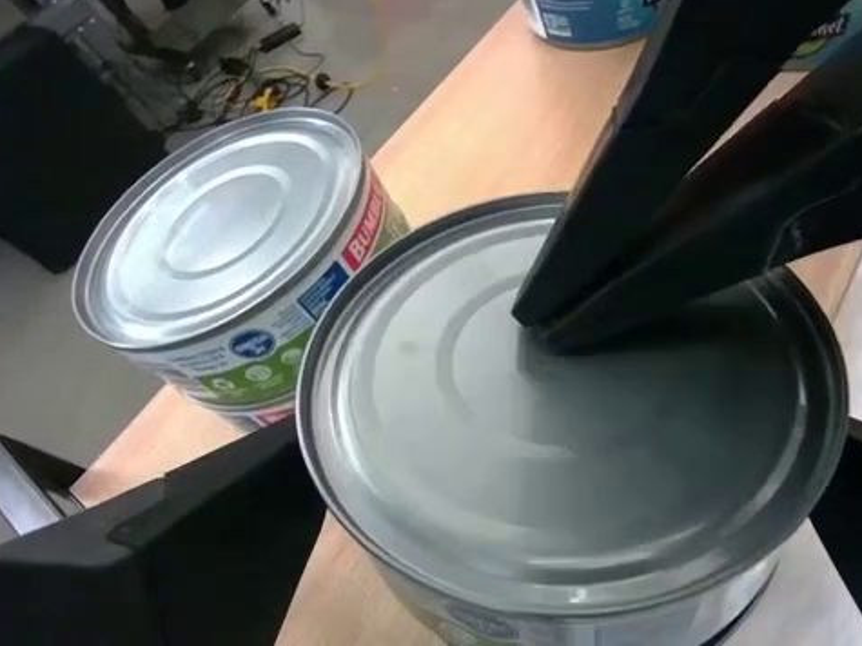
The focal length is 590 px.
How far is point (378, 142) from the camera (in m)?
2.051
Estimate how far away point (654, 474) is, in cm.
8.5
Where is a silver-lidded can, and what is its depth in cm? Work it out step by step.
Pixel: (561, 430)
Opposite edges: (309, 347), (799, 525)
Apparent size = sqrt((799 - 309)^2 + (525 - 347)^2) = 521 px
True size ≈ 8.2 cm
Distance from the camera = focal length * true size / apparent size = 590 * 8.2 / 521 = 9.3 cm
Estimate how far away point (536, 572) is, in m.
0.080
